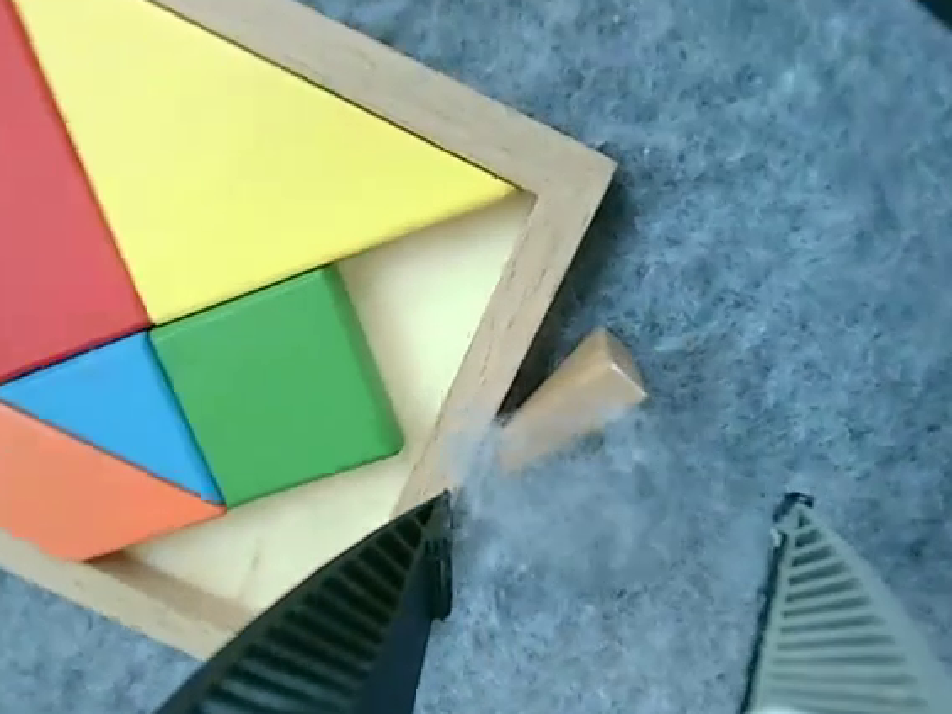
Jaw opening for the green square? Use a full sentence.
A gripper closing on the green square needs an opening of about 36 mm.
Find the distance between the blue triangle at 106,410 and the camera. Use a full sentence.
The z-distance from the camera to the blue triangle at 106,410 is 139 mm.
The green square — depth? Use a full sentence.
The distance between the lens and the green square is 134 mm.
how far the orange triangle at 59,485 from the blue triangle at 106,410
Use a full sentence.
Measured point to point, the orange triangle at 59,485 and the blue triangle at 106,410 are 20 mm apart.
